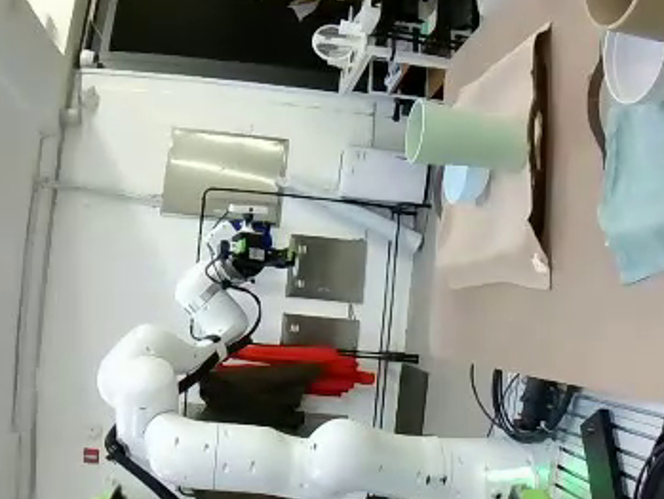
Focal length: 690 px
How far does the point at (240, 82) lie from the point of view of this shot?
Approximately 4.51 m.

Estimate how far the point at (0, 139) lies from the point at (240, 82) in the physical scene.
Approximately 1.77 m.

In this picture, how far from the camera is the point at (52, 40)?
Approximately 3.79 m.

Distance from the point at (4, 191) to the point at (59, 191)?
Approximately 0.84 m.

What is the distance between the camera and the point at (499, 227)?
Approximately 0.97 m.

The point at (322, 364) is how far from the camera?
Approximately 4.05 m.

Give the depth of the point at (4, 191) relative to the camera.
Approximately 3.33 m.

Tell me how much more distant the point at (59, 191) is than the point at (0, 139).
Approximately 0.96 m.

